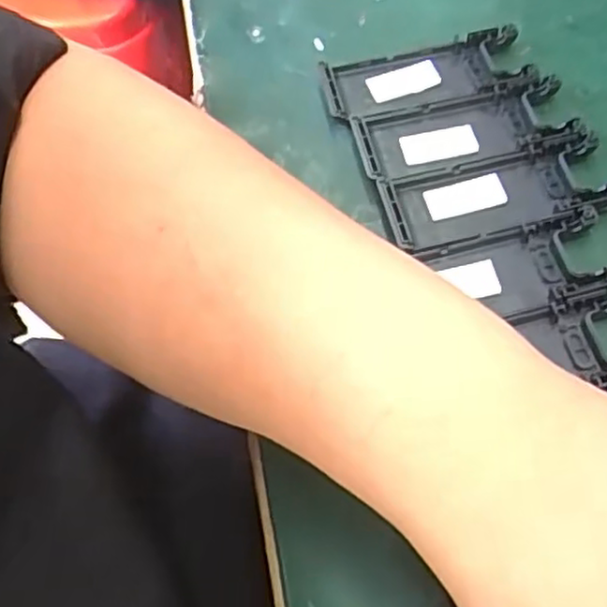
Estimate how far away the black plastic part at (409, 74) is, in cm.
34.6
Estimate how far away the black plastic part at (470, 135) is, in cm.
32.8
